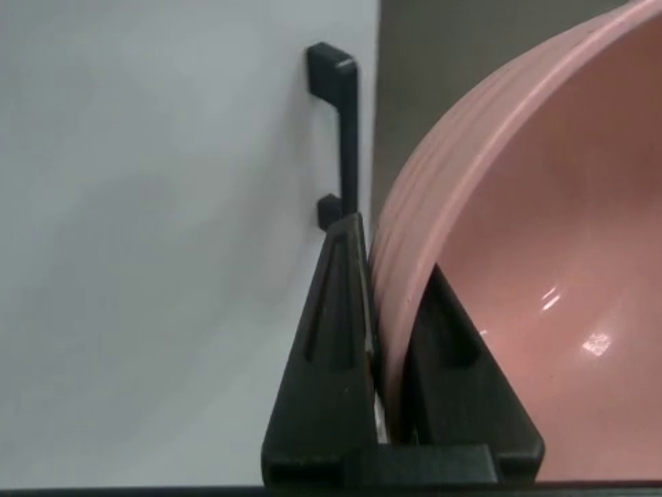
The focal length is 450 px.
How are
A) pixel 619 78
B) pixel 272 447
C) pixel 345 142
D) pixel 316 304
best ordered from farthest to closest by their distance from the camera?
pixel 345 142 > pixel 619 78 > pixel 316 304 > pixel 272 447

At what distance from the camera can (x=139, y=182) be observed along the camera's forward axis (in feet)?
0.575

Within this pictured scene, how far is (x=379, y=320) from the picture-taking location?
0.275 ft

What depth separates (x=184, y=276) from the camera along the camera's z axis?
8.61 inches

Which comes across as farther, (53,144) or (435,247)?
(53,144)

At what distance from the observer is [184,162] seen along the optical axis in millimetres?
184

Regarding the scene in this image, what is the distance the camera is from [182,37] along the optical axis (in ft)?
0.510

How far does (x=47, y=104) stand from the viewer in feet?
0.455

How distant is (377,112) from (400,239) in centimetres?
18.4

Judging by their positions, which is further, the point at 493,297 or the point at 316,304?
the point at 493,297

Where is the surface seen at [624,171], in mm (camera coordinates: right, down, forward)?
(90, -24, 137)

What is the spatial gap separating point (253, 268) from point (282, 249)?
20mm

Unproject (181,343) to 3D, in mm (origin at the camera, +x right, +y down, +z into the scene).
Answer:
(-80, 51, 245)

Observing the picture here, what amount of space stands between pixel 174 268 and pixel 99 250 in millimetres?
38

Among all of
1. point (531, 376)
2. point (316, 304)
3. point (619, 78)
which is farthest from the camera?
point (531, 376)

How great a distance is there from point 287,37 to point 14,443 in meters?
0.215

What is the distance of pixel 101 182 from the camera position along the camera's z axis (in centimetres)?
16.5

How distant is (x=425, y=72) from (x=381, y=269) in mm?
208

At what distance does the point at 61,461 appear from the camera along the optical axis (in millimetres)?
232

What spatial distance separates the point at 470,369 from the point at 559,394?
0.320ft

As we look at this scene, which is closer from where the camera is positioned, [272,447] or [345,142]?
[272,447]

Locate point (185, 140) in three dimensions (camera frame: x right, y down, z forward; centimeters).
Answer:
(-5.7, -4.2, 17.8)

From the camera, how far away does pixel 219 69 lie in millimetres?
172
